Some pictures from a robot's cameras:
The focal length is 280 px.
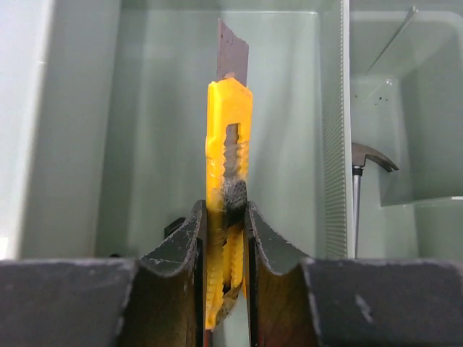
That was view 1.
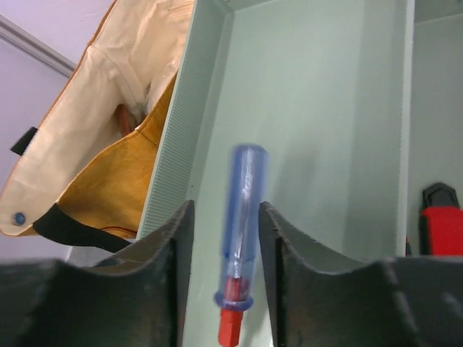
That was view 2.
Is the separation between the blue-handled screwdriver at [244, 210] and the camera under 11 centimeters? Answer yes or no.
no
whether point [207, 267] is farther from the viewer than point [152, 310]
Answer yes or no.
yes
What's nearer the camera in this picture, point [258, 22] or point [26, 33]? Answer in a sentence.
Point [258, 22] is closer to the camera.
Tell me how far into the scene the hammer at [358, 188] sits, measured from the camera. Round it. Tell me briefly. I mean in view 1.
30 centimeters, roughly.
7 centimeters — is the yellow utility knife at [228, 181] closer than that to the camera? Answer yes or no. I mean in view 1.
no
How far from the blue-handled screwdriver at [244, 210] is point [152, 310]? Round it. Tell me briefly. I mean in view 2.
Straight line: 12 centimeters.
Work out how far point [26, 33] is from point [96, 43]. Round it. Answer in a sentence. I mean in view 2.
They're about 37 centimeters apart.
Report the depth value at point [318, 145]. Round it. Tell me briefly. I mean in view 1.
18 centimeters from the camera.
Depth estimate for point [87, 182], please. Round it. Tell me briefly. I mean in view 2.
27 centimeters from the camera.
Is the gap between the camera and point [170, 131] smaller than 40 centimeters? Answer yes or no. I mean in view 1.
yes
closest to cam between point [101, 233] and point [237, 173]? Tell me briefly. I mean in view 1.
point [237, 173]
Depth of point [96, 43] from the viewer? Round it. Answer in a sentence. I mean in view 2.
The depth is 30 centimeters.
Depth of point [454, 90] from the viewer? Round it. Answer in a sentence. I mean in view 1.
That's 25 centimeters.
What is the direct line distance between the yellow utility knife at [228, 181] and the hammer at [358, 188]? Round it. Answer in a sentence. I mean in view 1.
I get 23 centimeters.
